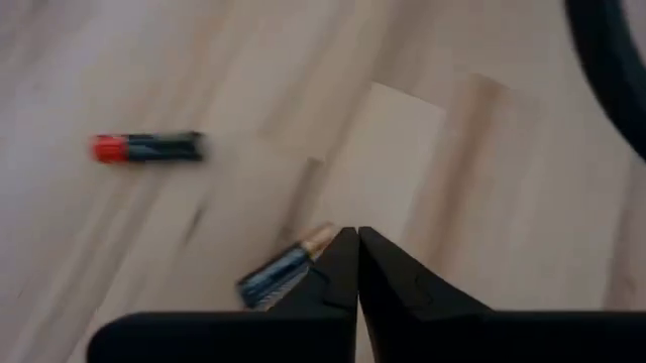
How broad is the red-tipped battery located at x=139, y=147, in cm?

1.3 cm

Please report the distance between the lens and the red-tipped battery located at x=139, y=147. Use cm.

15.4 cm

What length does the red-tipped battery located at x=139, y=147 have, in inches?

2.1 in

